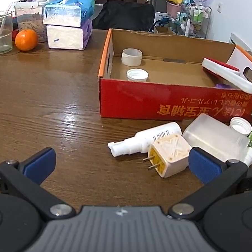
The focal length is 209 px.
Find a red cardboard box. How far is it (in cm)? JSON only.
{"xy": [179, 103], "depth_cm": 30.1}
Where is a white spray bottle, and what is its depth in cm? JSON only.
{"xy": [146, 139], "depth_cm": 25.7}
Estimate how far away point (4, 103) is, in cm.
33.2
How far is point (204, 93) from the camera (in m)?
0.288
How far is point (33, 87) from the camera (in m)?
0.377
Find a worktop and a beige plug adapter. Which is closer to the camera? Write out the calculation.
Worktop: at (12, 106), depth ≈ 32.5 cm
Beige plug adapter: at (168, 156), depth ≈ 22.9 cm
Compare the depths: 22.9 < 32.5
Closer: beige plug adapter
